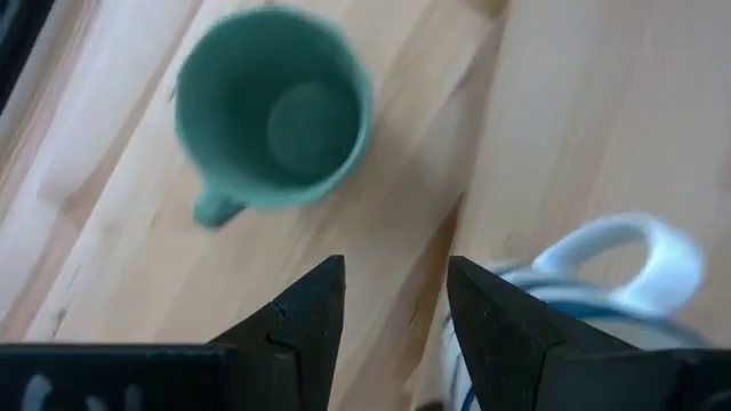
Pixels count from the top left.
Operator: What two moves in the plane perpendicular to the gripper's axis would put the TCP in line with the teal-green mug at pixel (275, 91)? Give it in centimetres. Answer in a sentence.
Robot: It's 7.0 centimeters left and 4.5 centimeters up in the gripper's frame.
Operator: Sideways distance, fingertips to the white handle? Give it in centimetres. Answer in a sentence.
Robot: The side offset from the fingertips to the white handle works out to 7.1 centimeters right.
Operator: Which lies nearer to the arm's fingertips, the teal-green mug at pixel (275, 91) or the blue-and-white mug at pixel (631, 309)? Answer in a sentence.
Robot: Looking at the teal-green mug at pixel (275, 91) and the blue-and-white mug at pixel (631, 309), the one closer to the robot's fingers is the blue-and-white mug.
